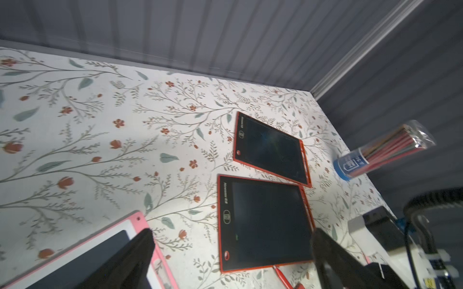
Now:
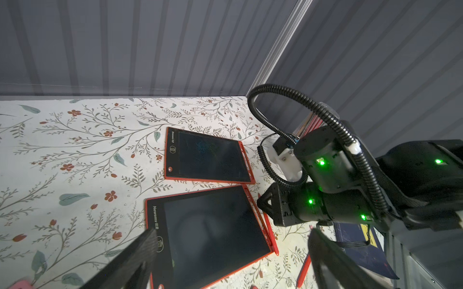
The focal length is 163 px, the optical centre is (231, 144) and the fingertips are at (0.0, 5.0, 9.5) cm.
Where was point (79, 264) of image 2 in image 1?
[172, 212]
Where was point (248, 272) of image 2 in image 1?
[296, 270]
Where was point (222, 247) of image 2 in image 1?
[276, 237]
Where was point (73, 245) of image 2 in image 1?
[168, 196]
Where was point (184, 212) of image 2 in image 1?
[247, 195]
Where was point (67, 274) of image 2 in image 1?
[165, 217]
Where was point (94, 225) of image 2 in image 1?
[182, 184]
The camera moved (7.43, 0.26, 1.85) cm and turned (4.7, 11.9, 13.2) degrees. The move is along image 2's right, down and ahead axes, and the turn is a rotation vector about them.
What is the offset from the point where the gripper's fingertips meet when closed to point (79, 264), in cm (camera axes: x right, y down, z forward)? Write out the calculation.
In image 1: (172, 212)
Lens distortion: small
With the camera's turn undone = (172, 212) rotated by (-4.7, -11.9, -13.2) degrees = (149, 254)
Disparity in x = 149 - 79 = 70 px
Pixels from centre = 149 - 231 = -82 px
Depth = (focal length * move right - pixels from centre * move ahead) / disparity = (163 * 7.43 - (-82) * 1.85) / 70 = (1211.09 - (-151.7)) / 70 = 1362.79 / 70 = 19.5 cm
Right of the camera ~ -18.3 cm
Down from the camera ~ 13.6 cm
Offset = (right, down, depth) - fingertips = (-18.3, 13.6, 19.5) - (0.0, 5.0, 9.5) = (-18.3, 8.6, 10.0) cm
Between the fingers? no
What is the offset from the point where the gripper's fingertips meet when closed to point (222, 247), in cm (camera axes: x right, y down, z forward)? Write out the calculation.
In image 1: (276, 237)
Lens distortion: small
With the camera's turn undone = (276, 237) rotated by (-4.7, -11.9, -13.2) degrees = (264, 241)
Disparity in x = 264 - 222 = 42 px
Pixels from centre = 264 - 231 = 33 px
Depth = (focal length * move right - pixels from centre * move ahead) / disparity = (163 * 7.43 - 33 * 1.85) / 42 = (1211.09 - 61.05) / 42 = 1150.04 / 42 = 27.4 cm
Right of the camera ~ -1.4 cm
Down from the camera ~ 16.4 cm
Offset = (right, down, depth) - fingertips = (-1.4, 16.4, 27.4) - (0.0, 5.0, 9.5) = (-1.4, 11.4, 17.9) cm
Between the fingers? no
